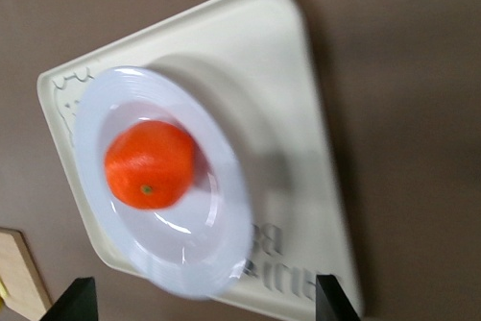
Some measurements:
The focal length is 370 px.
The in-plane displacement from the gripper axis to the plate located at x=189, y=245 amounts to 0.03 m to the left and 0.06 m down.
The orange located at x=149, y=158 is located 0.14 m from the end effector's fingertips.
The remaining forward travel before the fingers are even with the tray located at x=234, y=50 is 0.12 m.
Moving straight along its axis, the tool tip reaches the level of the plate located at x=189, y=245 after 0.20 m.
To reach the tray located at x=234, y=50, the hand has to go right.
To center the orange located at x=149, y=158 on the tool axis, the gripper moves 0.05 m to the left and 0.04 m up.
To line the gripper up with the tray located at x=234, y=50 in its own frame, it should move 0.01 m to the right and 0.12 m up.
